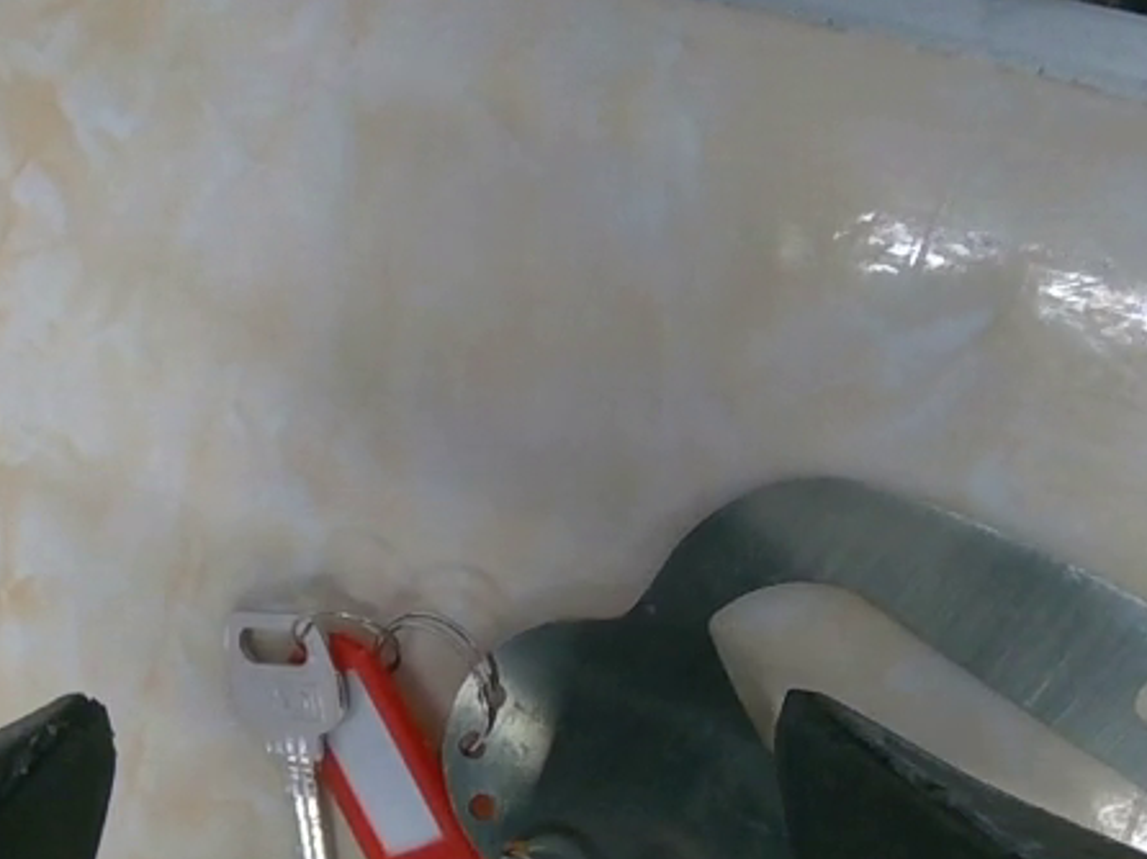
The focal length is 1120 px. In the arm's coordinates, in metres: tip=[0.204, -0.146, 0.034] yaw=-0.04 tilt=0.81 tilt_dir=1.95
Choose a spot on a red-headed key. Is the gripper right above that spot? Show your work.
Red-headed key: pixel (387, 765)
Going straight down, the gripper lands at: (500, 677)
Offset right in the picture ≈ -0.019 m
Offset up in the picture ≈ -0.016 m
Picture right, in the arm's axes = (cos(yaw), sin(yaw)) = (cos(-0.04), sin(-0.04)) = (0.999, -0.040)
Picture up, in the arm's axes = (-sin(yaw), cos(yaw)) = (0.040, 0.999)
Move = offset right × picture right + offset up × picture up = -0.019 × (0.999, -0.040) + (-0.016) × (0.040, 0.999) = (-0.020, -0.015) m
Target = tip + move = (0.204, -0.146) + (-0.020, -0.015) = (0.184, -0.161) m
Length of the move = √((-0.020)² + (-0.015)²) = 0.025 m
Lined up (within 0.02 m)? 0.025 ≥ 0.02, so no
